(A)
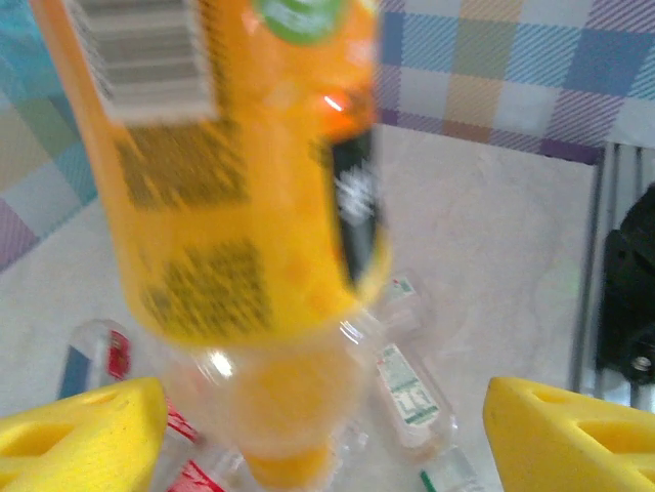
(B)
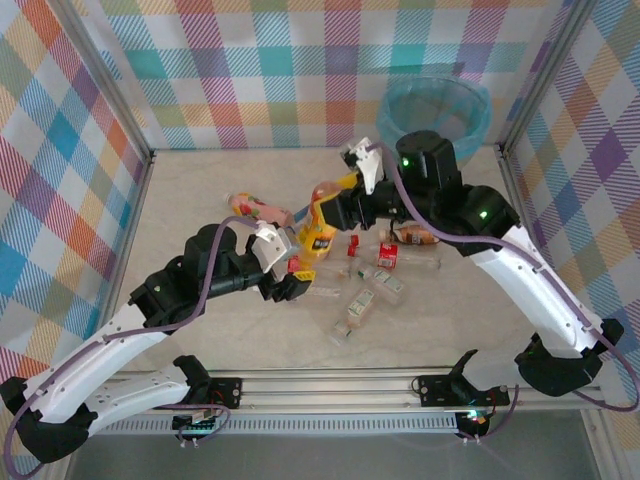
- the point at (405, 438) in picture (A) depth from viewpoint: 32.8 cm
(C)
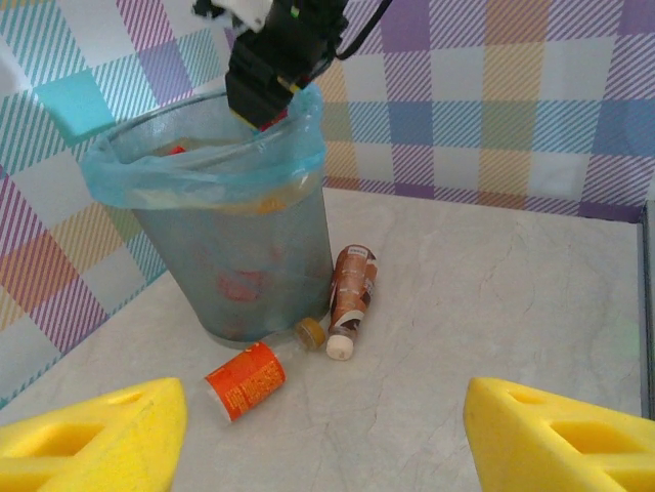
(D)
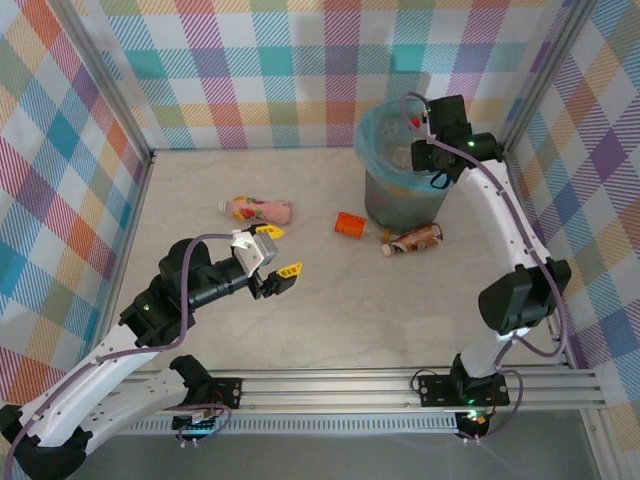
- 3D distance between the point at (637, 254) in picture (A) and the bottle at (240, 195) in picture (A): 48.1 cm
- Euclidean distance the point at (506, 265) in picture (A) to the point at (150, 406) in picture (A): 48.8 cm
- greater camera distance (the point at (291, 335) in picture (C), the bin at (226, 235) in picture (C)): The point at (291, 335) in picture (C)
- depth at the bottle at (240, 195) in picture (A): 6.4 cm
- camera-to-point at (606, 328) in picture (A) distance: 41.8 cm
